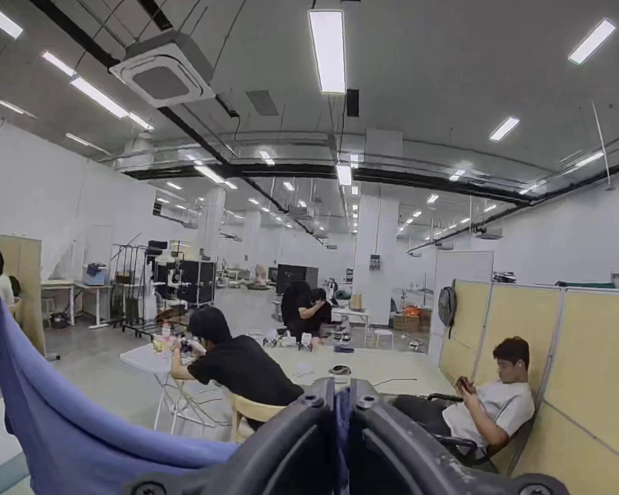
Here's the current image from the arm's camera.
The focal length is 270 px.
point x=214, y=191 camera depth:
7804 millimetres
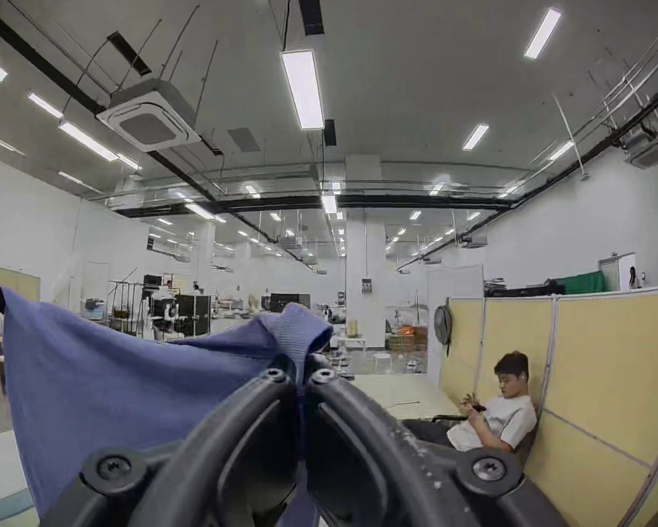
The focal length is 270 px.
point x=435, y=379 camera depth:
3191 millimetres
